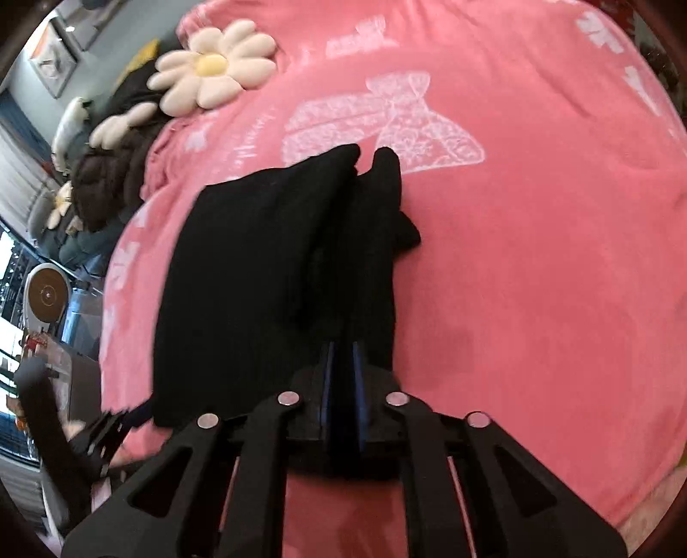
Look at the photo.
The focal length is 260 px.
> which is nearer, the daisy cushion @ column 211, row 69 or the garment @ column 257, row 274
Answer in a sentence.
Comparing the daisy cushion @ column 211, row 69 and the garment @ column 257, row 274, the smaller distance from the camera belongs to the garment.
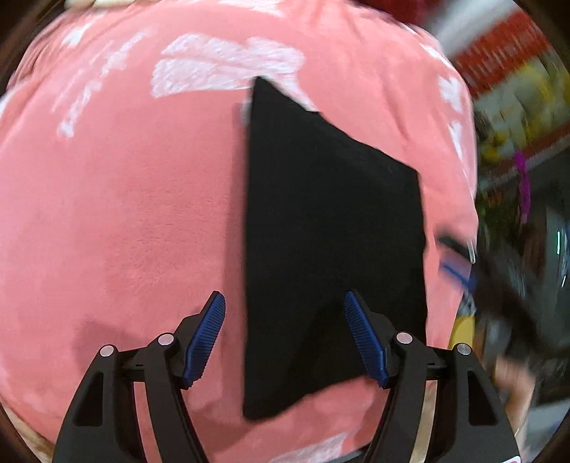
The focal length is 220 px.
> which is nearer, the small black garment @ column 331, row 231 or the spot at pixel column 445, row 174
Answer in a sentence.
Comparing the small black garment @ column 331, row 231 and the spot at pixel column 445, row 174, the smaller distance from the camera belongs to the small black garment @ column 331, row 231.
